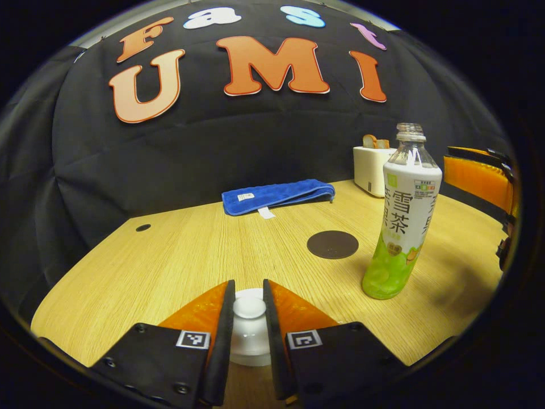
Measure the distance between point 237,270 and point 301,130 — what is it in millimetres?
542

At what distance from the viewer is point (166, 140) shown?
1.644ft

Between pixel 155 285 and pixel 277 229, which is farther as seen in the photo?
pixel 277 229

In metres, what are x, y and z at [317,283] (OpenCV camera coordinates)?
(0.067, 0.126, 0.231)

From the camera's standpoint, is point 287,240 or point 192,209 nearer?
point 287,240

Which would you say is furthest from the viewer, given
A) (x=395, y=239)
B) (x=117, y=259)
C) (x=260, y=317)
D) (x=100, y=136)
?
(x=100, y=136)

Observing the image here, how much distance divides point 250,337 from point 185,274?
241 mm

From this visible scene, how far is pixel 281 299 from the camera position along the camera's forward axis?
0.11 meters

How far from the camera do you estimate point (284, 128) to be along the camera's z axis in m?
0.57

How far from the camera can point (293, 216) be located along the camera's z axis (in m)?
0.49

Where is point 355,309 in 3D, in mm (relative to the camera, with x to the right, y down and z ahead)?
(107, 142, 170)

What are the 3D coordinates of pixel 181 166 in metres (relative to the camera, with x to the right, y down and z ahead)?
(-0.310, -0.154, 0.558)

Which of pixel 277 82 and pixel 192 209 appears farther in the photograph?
pixel 192 209

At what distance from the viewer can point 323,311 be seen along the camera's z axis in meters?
0.18

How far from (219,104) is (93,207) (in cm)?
65.2

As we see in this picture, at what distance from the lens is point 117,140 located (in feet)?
1.40

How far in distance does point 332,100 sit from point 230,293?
710 millimetres

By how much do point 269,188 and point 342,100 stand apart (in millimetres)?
478

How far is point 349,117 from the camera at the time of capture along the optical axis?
1.869 ft

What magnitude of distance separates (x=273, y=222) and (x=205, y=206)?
310 millimetres

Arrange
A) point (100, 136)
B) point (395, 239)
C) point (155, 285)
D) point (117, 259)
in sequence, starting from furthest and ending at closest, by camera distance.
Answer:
point (100, 136) > point (117, 259) > point (155, 285) > point (395, 239)

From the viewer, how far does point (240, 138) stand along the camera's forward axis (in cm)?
56.2

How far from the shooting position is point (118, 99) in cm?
35.7
